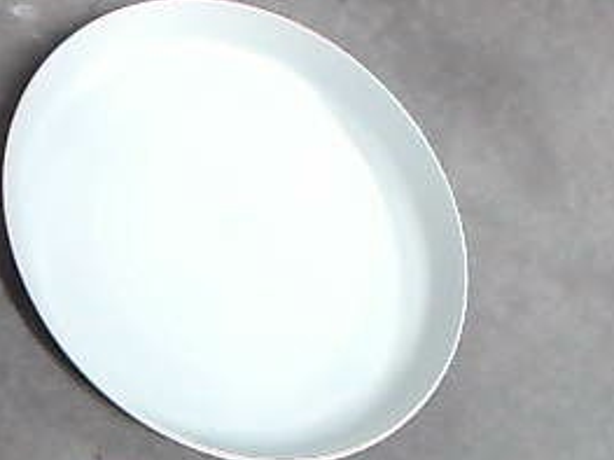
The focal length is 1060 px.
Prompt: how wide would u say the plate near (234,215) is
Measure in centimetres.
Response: Around 18.7 centimetres.

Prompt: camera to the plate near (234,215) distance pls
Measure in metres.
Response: Around 0.409 metres.

